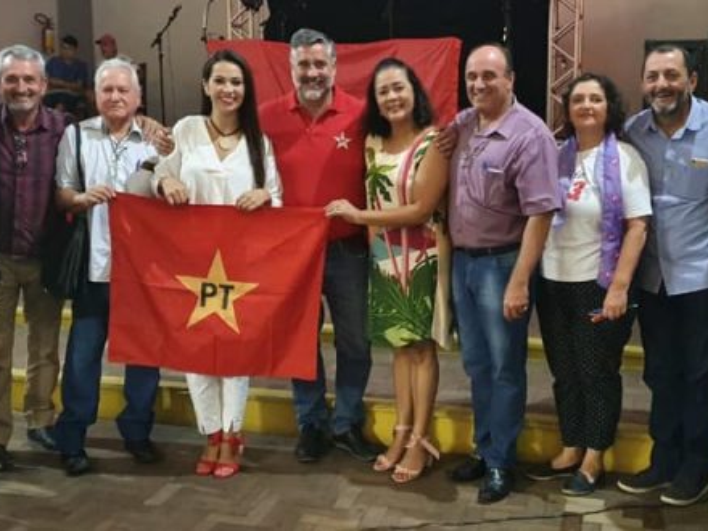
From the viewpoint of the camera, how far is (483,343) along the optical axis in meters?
3.19

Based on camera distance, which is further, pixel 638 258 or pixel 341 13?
pixel 341 13

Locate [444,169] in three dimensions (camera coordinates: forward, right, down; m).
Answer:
(3.11, 0.31, -0.32)

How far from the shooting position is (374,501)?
126 inches

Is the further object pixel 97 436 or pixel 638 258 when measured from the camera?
pixel 97 436

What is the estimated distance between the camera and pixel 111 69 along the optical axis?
3.32 meters

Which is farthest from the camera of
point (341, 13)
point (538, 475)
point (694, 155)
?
point (341, 13)

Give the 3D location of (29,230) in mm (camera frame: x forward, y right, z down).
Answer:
(3379, -1159, -124)

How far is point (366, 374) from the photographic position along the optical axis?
11.7ft

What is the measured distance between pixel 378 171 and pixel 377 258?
0.31 metres

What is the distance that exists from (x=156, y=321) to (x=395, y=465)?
1.03m

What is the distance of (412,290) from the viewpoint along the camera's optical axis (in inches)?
127

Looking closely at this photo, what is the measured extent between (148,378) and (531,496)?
4.95ft

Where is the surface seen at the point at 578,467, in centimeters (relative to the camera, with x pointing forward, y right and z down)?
(334, 81, 73)

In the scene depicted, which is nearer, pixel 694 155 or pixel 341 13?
pixel 694 155

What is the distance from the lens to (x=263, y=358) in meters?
3.40

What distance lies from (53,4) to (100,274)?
915 cm

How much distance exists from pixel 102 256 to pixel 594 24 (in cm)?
767

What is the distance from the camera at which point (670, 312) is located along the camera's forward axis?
305 centimetres

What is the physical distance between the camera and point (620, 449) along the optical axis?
11.1 ft

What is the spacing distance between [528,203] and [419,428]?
0.97 meters

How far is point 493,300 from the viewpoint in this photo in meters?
3.06

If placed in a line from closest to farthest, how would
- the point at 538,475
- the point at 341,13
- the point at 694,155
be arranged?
the point at 694,155 < the point at 538,475 < the point at 341,13
